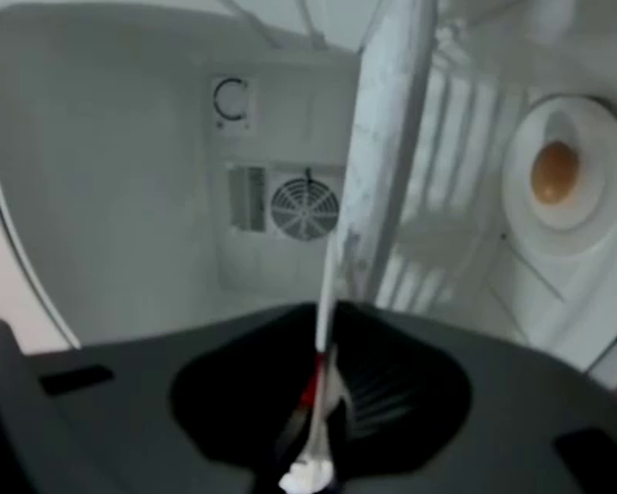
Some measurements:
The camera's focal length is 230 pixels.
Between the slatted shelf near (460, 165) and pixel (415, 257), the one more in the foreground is the slatted shelf near (460, 165).
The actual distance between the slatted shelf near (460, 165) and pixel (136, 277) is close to 0.353 meters.
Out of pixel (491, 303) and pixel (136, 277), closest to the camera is pixel (136, 277).
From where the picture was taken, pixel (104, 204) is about 0.138 meters away.
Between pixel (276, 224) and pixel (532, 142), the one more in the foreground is pixel (532, 142).
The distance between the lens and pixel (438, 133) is 0.208 meters.
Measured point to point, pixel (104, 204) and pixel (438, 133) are 0.315 meters apart.
